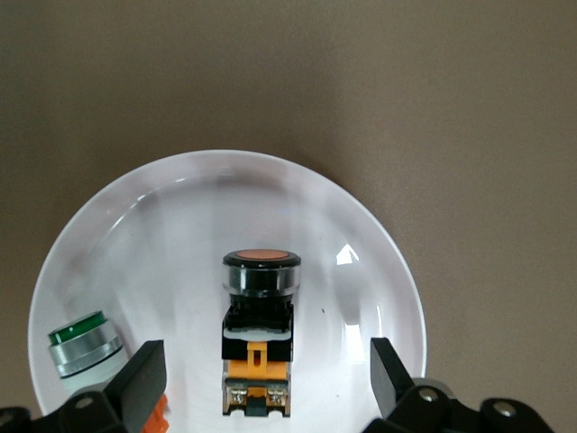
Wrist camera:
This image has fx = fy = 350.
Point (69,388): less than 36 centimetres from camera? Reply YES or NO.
YES.
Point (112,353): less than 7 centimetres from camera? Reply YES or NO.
NO.
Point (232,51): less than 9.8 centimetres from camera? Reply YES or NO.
NO.
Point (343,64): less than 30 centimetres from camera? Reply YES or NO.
YES.
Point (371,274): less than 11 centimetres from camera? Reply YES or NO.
NO.
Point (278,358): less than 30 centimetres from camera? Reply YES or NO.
YES.
